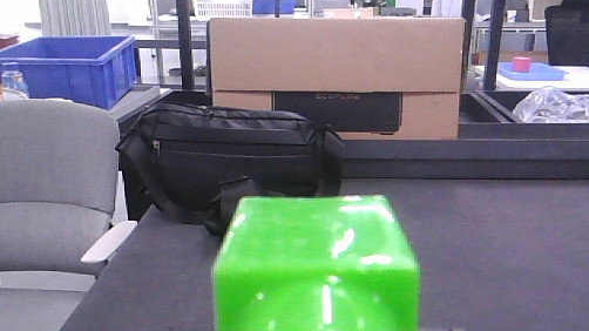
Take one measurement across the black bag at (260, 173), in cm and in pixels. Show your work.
Real span: about 32.8 cm
Edge pixels: (130, 162), (339, 181)
Apparent span = sqrt((339 - 130)^2 + (181 - 162)^2) = 210 px
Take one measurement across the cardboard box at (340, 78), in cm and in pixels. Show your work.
Real span: about 43.9 cm
Edge pixels: (211, 78), (459, 78)
Apparent span = 459 - 211 = 248 px
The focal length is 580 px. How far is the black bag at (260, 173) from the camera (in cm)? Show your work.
Depth = focal length * real span / apparent span = 580 * 32.8 / 210 = 90.6 cm
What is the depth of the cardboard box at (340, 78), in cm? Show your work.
Depth = focal length * real span / apparent span = 580 * 43.9 / 248 = 102.7 cm
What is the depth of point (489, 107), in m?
1.741
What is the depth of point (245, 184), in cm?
82.0
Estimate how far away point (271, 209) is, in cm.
10.5
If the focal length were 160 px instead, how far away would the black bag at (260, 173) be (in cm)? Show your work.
Depth = focal length * real span / apparent span = 160 * 32.8 / 210 = 25.0 cm
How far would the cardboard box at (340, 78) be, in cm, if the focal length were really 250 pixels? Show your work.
Depth = focal length * real span / apparent span = 250 * 43.9 / 248 = 44.3 cm
